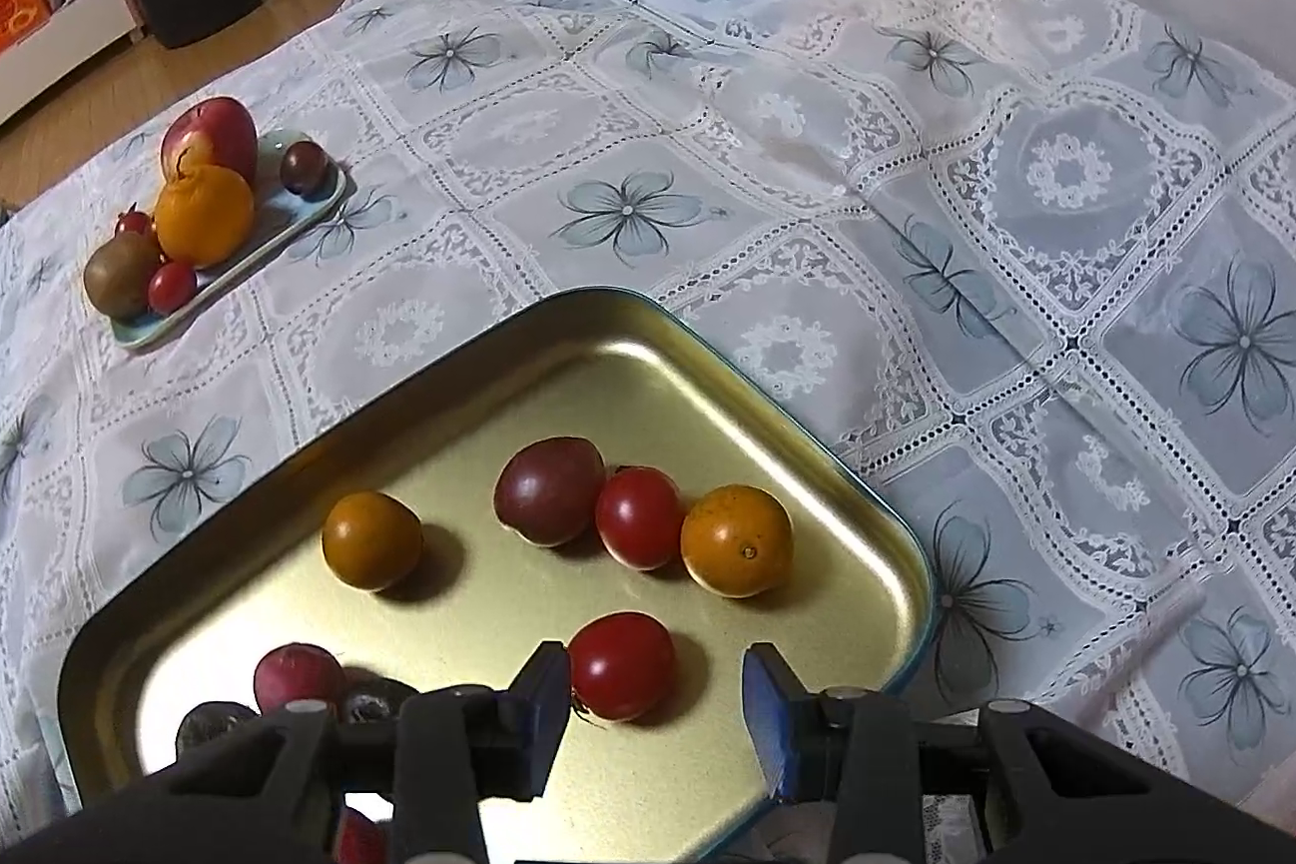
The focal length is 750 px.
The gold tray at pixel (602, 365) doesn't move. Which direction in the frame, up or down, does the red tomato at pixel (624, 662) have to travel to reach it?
up

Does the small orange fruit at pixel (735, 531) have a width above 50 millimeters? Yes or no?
no

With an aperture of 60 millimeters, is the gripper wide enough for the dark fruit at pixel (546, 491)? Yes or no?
yes

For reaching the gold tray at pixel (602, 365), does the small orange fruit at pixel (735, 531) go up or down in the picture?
up

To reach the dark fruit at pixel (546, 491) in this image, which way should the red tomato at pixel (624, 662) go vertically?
up

